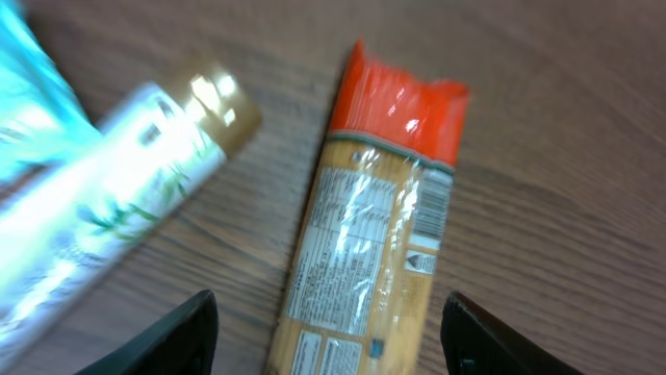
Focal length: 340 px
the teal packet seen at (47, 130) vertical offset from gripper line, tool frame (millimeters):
up by 33
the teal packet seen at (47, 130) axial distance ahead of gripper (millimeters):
67
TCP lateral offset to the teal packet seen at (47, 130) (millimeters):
left by 121
